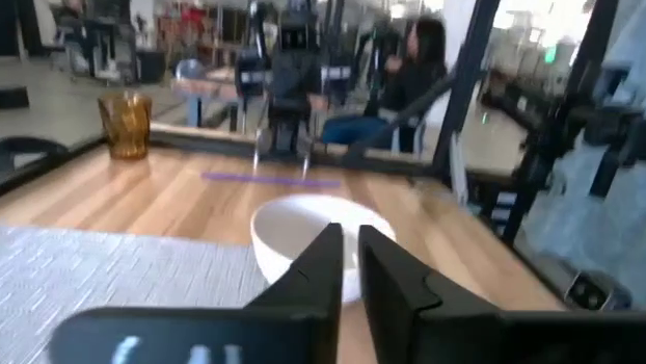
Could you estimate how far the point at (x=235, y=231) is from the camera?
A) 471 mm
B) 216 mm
A)

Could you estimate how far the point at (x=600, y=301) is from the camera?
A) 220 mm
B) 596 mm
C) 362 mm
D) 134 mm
C)

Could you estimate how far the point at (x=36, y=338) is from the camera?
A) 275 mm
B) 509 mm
A)

